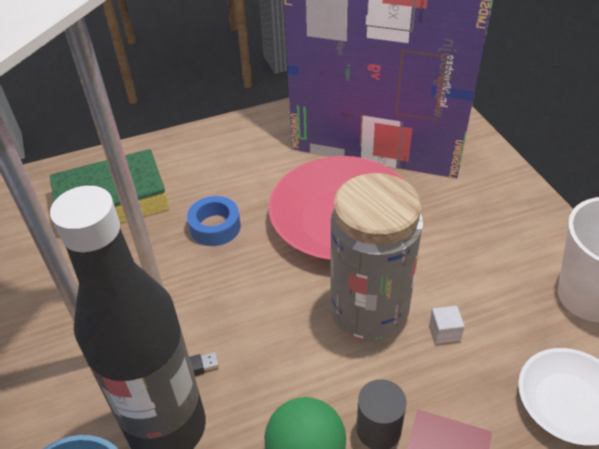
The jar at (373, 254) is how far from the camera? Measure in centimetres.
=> about 44.8 cm
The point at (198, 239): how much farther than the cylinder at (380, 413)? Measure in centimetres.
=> about 16.8 cm
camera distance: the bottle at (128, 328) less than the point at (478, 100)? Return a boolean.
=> true
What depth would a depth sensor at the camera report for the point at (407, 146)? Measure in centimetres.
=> about 65.3 cm
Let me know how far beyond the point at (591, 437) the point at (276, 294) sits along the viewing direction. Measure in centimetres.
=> about 11.0 cm
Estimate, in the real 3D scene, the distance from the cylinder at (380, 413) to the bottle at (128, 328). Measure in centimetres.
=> about 18.6 cm
